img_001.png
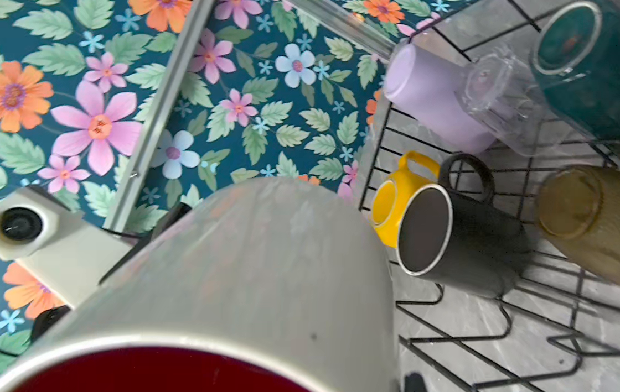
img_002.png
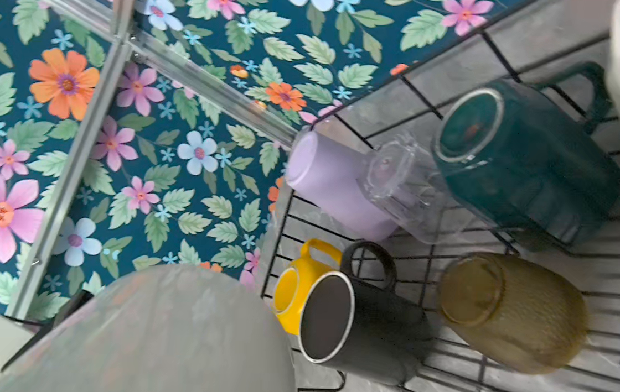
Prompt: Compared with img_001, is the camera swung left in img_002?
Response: No.

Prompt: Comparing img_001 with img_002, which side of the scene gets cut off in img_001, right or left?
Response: Right.

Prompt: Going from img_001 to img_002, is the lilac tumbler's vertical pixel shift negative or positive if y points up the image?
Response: Negative.

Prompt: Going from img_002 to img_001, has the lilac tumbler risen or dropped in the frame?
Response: Risen.

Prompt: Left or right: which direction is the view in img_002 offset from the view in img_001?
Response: Right.

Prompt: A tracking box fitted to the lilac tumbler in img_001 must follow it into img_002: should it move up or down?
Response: Down.

